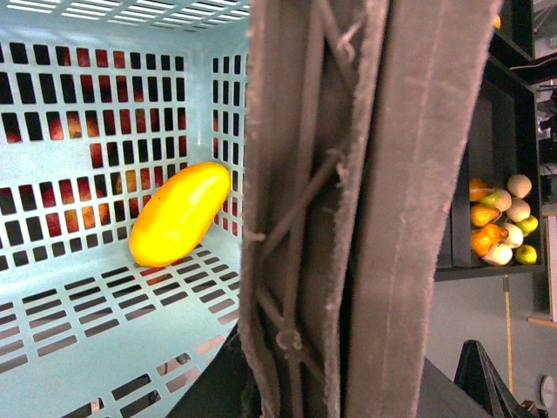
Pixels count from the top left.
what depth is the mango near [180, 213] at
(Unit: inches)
11.7 in
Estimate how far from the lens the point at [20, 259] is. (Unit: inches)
11.0 in
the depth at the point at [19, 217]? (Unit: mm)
269 mm
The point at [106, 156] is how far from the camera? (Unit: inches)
11.6 in
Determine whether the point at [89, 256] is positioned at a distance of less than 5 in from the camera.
No
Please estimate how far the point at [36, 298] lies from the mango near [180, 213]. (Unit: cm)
13.2 cm
